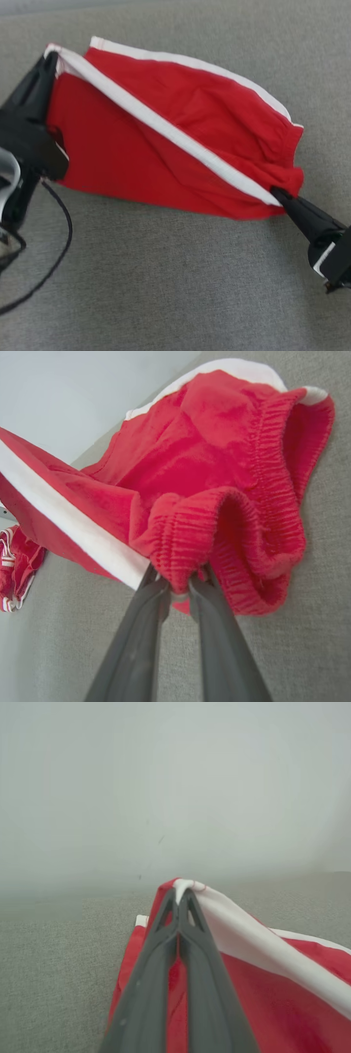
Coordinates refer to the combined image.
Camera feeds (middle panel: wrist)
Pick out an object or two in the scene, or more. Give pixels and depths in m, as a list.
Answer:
- bunched garment [207, 463]: 0.158 m
- red garment [8, 565]: 0.401 m

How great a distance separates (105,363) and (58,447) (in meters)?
0.32

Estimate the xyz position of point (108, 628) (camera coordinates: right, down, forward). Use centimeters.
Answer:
(-5.9, 8.9, 21.2)

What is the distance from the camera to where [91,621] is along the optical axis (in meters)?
0.23

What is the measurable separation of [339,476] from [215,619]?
0.10 m

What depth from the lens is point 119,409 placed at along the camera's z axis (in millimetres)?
553

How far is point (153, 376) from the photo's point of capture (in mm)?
473

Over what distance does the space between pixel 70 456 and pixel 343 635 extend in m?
0.78

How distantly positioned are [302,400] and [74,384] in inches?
20.83

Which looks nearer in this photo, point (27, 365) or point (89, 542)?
point (89, 542)

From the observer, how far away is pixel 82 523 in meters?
0.12

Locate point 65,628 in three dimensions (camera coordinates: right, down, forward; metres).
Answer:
(-0.122, 0.113, 0.268)

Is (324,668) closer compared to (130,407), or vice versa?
(324,668)

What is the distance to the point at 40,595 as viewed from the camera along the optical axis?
1.136 ft

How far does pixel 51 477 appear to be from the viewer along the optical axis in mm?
157

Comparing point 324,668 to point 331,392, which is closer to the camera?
point 324,668

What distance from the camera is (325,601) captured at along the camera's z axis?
10.7cm

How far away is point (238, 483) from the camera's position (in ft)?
0.44
